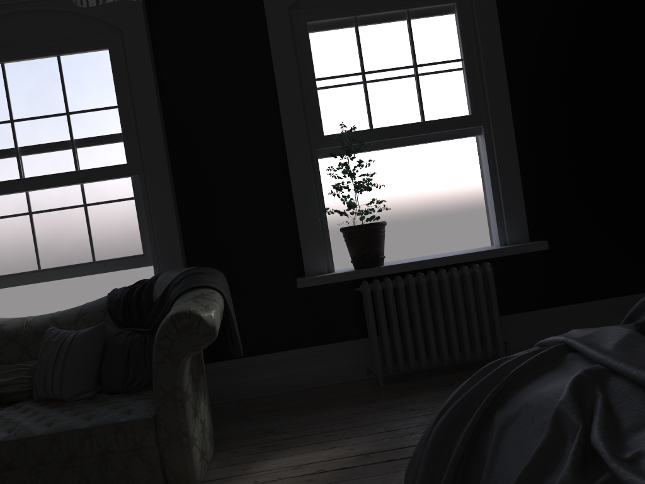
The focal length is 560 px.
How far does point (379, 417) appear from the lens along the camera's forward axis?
3601 millimetres

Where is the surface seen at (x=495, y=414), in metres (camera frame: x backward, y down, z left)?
(-1.84, 0.53, -0.57)

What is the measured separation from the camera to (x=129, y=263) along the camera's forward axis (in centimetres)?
443

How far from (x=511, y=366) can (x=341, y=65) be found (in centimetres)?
314

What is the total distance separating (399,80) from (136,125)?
2.11m

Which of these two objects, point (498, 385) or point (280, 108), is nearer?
point (498, 385)

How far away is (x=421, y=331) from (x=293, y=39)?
2498 millimetres

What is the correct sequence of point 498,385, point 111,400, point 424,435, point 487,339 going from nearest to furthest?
1. point 498,385
2. point 424,435
3. point 111,400
4. point 487,339

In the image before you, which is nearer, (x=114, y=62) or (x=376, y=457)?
(x=376, y=457)

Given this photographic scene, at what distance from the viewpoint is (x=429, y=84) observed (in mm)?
4513

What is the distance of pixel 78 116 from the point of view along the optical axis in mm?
4362

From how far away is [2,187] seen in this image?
170 inches

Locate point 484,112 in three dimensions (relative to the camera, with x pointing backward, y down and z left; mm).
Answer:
(-4518, -1137, -1312)

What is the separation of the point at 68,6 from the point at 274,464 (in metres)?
3.69

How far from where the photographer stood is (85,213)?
4.42 meters

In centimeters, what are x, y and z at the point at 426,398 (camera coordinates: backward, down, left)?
(-384, 100, -72)

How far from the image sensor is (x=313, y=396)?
14.2 feet

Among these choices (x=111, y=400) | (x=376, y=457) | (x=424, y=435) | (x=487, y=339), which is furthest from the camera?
(x=487, y=339)

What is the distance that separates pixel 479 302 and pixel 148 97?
119 inches

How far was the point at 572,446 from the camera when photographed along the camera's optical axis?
1354mm

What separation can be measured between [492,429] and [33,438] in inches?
91.1

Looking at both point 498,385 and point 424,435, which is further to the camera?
point 424,435

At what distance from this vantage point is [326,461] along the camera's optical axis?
3028 mm
